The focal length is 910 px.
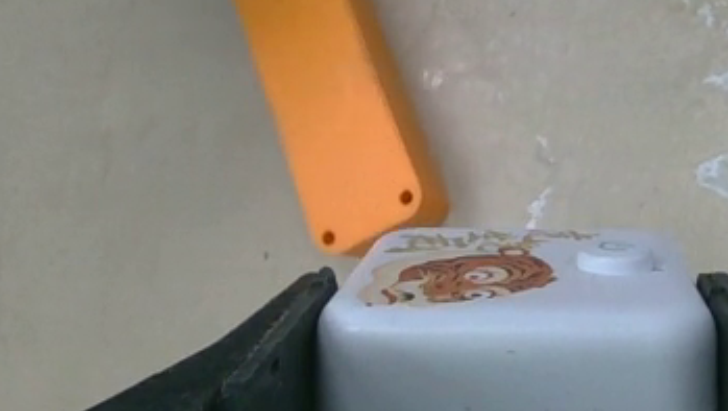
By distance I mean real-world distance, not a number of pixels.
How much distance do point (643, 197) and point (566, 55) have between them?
69 millimetres

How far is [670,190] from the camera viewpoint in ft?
1.103

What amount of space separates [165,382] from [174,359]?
33.6cm

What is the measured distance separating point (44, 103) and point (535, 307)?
0.419 metres

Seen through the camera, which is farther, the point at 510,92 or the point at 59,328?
the point at 59,328

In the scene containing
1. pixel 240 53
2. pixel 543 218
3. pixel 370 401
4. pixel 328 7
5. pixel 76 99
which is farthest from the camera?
pixel 76 99

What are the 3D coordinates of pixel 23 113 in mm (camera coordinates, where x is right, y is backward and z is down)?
(-171, -501, -49)

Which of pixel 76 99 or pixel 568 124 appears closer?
pixel 568 124

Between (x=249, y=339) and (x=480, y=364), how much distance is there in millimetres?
30

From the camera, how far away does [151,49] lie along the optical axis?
1.541 ft

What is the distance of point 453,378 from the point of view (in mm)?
124

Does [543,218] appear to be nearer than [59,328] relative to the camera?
Yes

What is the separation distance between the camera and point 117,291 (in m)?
0.453

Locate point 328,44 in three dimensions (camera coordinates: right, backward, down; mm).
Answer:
(-14, -383, -67)

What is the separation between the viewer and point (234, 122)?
43.8 cm

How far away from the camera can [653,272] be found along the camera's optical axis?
0.444 feet

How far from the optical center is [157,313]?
1.443 feet

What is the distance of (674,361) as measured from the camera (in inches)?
4.64

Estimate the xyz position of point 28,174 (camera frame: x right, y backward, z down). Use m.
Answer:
(-0.165, -0.492, -0.017)

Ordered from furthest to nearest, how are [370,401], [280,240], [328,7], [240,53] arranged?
[240,53], [280,240], [328,7], [370,401]

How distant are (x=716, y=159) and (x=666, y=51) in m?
0.049

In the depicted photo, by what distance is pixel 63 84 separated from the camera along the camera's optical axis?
492mm

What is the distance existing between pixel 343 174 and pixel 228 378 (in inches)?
10.63
